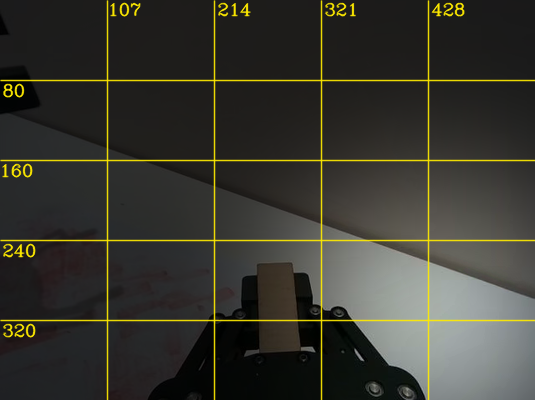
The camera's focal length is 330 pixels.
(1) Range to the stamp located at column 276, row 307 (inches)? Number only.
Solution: 5.6
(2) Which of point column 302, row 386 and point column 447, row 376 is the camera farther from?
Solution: point column 447, row 376
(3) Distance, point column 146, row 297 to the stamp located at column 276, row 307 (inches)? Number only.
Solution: 6.9
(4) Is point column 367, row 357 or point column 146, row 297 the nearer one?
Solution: point column 367, row 357
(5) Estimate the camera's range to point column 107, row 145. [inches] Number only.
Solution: 17.7
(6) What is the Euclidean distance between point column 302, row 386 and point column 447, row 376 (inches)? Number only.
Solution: 8.7
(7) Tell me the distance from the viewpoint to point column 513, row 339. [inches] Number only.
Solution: 11.3
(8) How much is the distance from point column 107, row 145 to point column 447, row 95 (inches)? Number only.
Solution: 16.2
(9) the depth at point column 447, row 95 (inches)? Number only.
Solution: 10.2
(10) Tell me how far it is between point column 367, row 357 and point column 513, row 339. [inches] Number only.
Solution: 10.2
